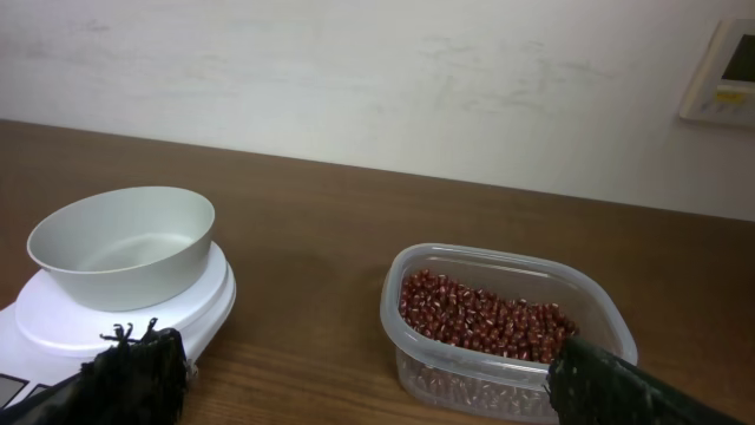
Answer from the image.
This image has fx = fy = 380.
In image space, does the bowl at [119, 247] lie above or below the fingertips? above
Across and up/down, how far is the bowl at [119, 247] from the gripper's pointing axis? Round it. 0.22 meters left, 0.09 meters down
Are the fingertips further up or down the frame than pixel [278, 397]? up
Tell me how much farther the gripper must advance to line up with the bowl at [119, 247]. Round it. 0.21 meters
